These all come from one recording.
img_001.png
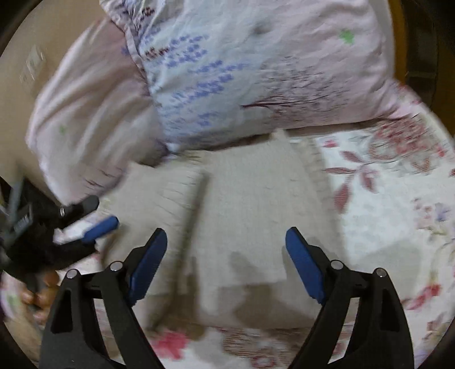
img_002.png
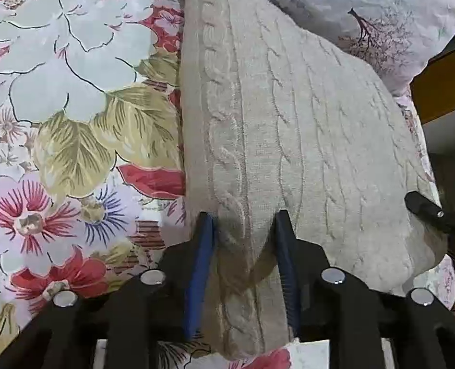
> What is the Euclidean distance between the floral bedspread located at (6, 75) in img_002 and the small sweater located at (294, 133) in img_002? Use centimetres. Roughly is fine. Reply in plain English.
Looks like 15 centimeters.
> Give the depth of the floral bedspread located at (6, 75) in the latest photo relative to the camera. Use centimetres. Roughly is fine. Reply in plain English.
The camera is 10 centimeters from the floral bedspread located at (6, 75) in the latest photo.
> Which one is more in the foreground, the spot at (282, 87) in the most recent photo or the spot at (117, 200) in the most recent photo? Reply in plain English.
It looks like the spot at (117, 200) in the most recent photo is nearer.
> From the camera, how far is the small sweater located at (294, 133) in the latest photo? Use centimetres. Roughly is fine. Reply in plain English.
I'd say 15 centimeters.
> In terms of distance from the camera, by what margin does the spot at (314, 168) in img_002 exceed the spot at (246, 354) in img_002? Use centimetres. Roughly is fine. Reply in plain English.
by 4 centimeters
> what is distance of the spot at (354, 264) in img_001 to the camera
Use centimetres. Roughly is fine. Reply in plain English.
Close to 12 centimeters.
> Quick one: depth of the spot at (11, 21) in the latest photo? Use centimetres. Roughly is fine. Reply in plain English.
Somewhere near 11 centimeters.
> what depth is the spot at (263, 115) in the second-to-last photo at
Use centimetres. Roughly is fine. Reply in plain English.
I'd estimate 21 centimeters.
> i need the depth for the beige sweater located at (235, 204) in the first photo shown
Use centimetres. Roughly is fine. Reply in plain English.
20 centimeters, roughly.
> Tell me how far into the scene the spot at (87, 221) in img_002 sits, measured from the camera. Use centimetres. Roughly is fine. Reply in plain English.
The depth is 12 centimeters.
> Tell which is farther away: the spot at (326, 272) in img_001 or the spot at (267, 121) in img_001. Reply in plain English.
That would be the spot at (267, 121) in img_001.
